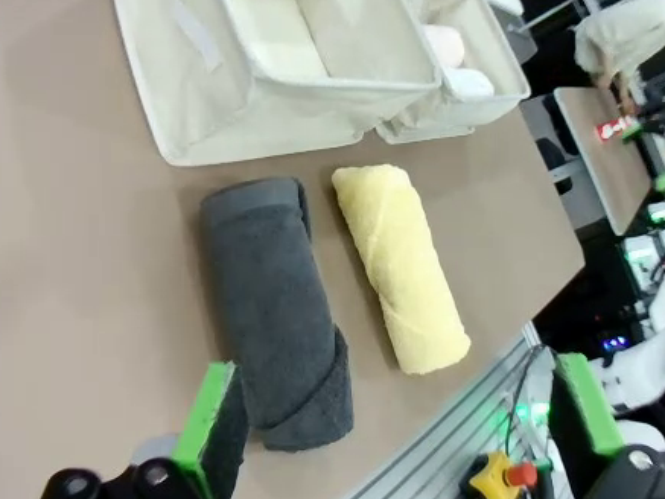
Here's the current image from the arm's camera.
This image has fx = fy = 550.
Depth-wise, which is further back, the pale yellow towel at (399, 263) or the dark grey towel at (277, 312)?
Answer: the pale yellow towel
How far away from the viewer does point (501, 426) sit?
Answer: 92.6 centimeters
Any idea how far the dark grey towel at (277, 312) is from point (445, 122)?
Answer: 41.8 centimeters
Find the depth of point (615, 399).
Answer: 88.3 centimeters
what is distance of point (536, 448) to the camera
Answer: 93.9 centimeters
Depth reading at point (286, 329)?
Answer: 39.5 centimeters
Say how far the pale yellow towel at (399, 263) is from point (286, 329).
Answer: 17.7 centimeters
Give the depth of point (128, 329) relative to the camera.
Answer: 37.7 centimeters
